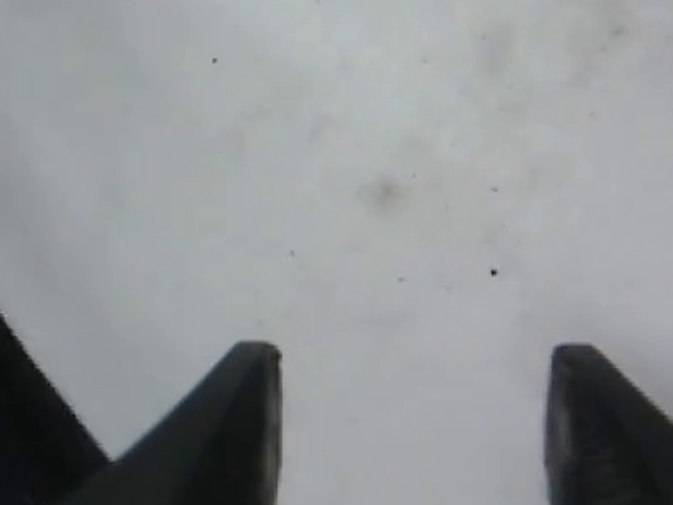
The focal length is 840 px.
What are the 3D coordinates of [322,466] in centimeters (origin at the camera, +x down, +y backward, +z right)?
(5.4, -22.0, -0.3)

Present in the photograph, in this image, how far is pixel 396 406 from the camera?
0.676 ft

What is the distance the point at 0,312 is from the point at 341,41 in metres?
0.160

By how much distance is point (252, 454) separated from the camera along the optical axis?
10.4cm

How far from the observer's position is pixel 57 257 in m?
0.277

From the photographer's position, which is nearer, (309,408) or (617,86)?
(617,86)

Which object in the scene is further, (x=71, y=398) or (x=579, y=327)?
(x=71, y=398)

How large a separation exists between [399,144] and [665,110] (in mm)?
63

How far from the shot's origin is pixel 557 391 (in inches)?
4.40

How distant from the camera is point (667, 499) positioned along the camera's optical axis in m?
0.079

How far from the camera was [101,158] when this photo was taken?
262mm

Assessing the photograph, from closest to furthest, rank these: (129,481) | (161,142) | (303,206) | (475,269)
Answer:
(129,481)
(475,269)
(303,206)
(161,142)

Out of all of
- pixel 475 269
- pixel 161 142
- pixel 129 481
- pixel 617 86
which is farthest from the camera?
pixel 161 142

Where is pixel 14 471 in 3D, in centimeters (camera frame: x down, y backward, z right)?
(6.6, -27.9, -9.8)

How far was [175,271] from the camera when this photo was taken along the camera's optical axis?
246mm

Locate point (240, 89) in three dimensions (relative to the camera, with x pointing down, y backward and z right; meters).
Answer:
(-0.044, -0.226, -0.026)

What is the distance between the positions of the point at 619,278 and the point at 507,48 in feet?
0.181

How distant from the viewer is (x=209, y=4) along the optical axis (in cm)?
23.0

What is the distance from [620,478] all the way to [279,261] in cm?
14.4

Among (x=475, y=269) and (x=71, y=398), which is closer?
(x=475, y=269)

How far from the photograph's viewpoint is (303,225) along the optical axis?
8.58 inches

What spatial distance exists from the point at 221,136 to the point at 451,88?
7.2 cm

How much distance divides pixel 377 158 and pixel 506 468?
7.7cm
